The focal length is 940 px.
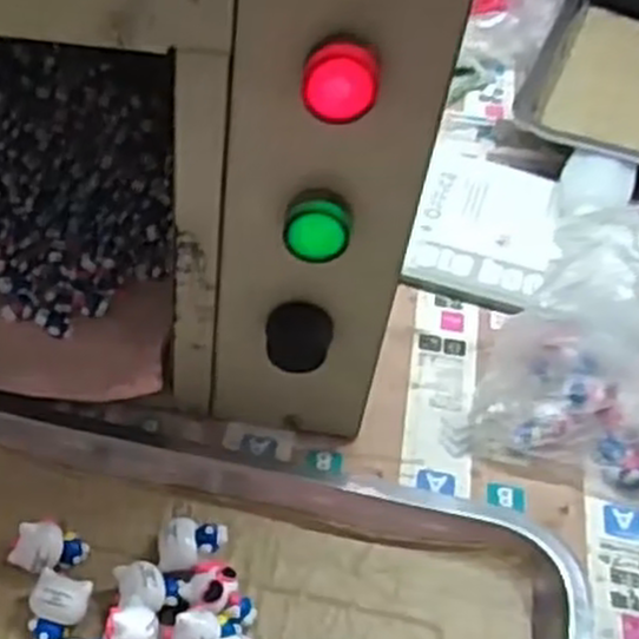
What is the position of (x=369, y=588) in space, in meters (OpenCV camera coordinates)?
(0.024, 0.129, 0.442)

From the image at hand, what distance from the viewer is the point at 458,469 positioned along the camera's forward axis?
1.662 ft

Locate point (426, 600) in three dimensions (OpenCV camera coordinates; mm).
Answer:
(50, 134, 441)

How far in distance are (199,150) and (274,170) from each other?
3.2cm

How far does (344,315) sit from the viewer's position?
451mm

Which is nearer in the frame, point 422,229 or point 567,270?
point 567,270

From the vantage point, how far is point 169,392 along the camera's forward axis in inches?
19.58

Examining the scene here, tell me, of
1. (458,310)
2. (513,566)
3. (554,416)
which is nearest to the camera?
(513,566)

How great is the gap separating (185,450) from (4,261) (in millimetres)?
160

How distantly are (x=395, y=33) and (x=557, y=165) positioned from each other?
34.4 centimetres

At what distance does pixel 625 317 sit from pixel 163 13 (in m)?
0.278

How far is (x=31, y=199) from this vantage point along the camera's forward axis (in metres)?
0.578

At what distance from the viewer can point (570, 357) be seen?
54.3 cm

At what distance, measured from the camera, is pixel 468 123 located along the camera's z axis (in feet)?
2.412

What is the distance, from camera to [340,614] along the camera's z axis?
0.432 meters

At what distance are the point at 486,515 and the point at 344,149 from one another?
7.75 inches

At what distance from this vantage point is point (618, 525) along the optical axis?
0.494 metres

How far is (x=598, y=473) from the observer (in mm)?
510

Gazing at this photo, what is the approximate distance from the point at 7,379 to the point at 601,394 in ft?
1.049

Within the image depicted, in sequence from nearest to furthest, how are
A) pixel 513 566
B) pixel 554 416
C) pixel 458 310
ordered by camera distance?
pixel 513 566 < pixel 554 416 < pixel 458 310

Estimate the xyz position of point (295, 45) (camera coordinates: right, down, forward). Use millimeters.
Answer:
(-10, -99, 360)

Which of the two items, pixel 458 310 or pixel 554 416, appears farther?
pixel 458 310

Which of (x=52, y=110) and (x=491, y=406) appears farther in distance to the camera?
(x=52, y=110)
